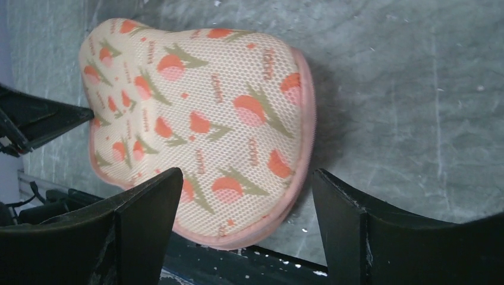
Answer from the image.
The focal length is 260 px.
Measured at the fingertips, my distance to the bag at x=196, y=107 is 3.1 in.
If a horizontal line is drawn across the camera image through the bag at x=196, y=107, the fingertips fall below it.
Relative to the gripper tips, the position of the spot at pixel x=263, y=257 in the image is lower.
